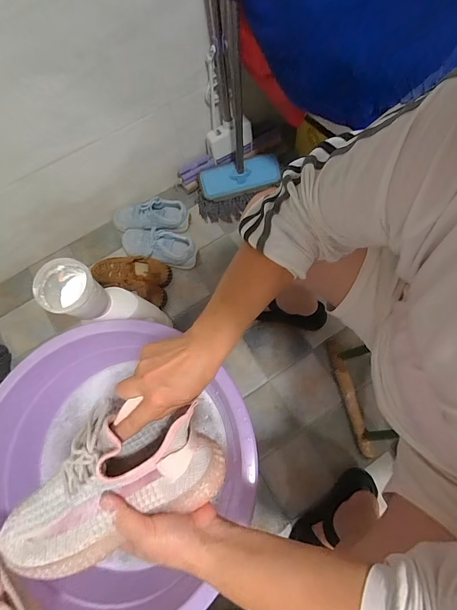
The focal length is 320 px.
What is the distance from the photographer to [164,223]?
0.928m

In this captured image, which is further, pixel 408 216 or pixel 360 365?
pixel 360 365

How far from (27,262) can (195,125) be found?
2.085 feet

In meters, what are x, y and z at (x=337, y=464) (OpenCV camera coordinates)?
(0.262, 0.381, 0.756)

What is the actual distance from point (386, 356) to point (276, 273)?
185mm

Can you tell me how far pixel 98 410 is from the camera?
2.023 ft

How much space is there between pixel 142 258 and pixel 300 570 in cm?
80.0

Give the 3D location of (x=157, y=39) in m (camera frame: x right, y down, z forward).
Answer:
(-0.151, -0.559, 0.668)

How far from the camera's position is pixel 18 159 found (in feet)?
2.361

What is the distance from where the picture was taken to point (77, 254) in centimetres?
96.7

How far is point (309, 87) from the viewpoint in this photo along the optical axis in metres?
0.583

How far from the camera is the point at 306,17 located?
1.806 feet

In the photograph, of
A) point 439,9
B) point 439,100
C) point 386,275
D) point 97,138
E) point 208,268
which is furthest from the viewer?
point 208,268

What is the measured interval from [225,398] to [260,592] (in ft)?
0.870

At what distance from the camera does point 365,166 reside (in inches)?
10.94

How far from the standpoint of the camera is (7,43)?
1.775 feet

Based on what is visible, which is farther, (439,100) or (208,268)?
(208,268)

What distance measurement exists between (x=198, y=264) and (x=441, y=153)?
0.751 meters

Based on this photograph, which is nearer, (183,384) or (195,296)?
(183,384)

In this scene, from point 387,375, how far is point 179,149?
2.677 ft

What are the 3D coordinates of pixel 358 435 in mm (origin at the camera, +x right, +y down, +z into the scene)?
(315, 316, 768)

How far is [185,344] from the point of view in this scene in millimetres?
351

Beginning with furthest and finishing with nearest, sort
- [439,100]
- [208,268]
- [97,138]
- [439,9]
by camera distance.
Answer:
[208,268], [97,138], [439,9], [439,100]
